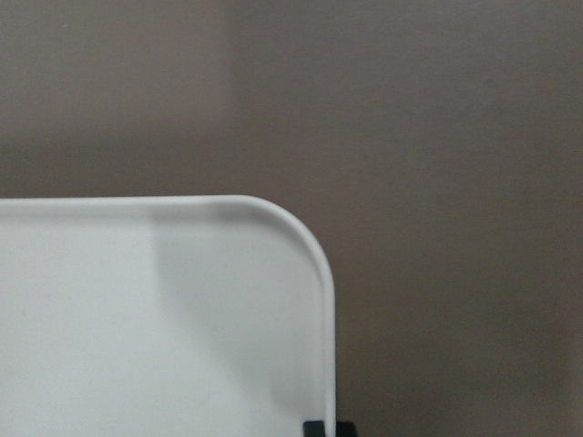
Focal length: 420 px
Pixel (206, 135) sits 0.223 metres from the camera.
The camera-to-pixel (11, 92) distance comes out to 0.257 metres.
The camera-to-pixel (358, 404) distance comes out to 0.214 metres.
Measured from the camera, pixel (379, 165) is 0.200 metres away.
